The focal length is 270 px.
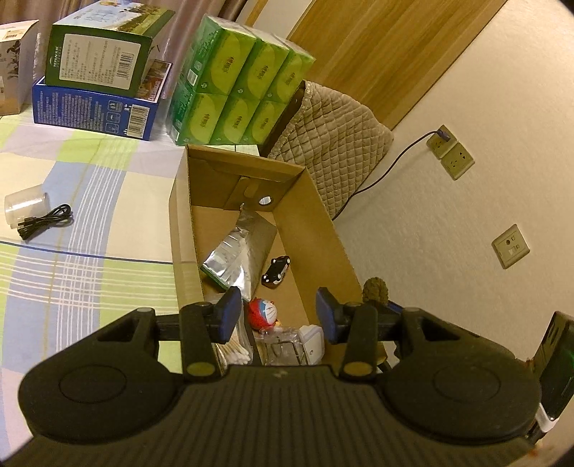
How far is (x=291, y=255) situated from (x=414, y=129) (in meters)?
0.648

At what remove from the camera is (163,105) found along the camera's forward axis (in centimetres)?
55.6

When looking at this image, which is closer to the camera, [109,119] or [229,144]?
[109,119]

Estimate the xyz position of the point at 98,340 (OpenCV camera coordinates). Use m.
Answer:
(-0.058, 0.036, 0.066)

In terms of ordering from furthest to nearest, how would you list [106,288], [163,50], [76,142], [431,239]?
[163,50] → [431,239] → [76,142] → [106,288]

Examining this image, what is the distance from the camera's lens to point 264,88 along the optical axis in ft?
1.664

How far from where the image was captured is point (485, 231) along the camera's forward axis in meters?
0.565

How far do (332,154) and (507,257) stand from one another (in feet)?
1.985

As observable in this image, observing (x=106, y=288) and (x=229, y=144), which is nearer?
(x=106, y=288)

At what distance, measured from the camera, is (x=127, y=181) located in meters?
0.408

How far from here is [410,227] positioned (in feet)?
2.572

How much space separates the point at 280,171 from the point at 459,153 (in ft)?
1.893

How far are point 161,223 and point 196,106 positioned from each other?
0.235 m

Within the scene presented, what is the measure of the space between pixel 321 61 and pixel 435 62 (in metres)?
0.399

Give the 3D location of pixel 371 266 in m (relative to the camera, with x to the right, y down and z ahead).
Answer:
(0.324, 0.134, 0.899)

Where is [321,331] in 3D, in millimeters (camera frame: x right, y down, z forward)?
(60, 151, 366)

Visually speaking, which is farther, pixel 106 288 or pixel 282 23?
pixel 282 23

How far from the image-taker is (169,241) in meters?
0.393

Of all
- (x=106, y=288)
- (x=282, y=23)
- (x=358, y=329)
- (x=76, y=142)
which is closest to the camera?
(x=358, y=329)

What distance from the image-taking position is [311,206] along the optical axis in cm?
44.2

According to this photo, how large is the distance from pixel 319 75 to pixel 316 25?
0.149 meters

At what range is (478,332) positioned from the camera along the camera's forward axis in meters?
0.536

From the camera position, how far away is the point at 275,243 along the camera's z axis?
50.1 cm
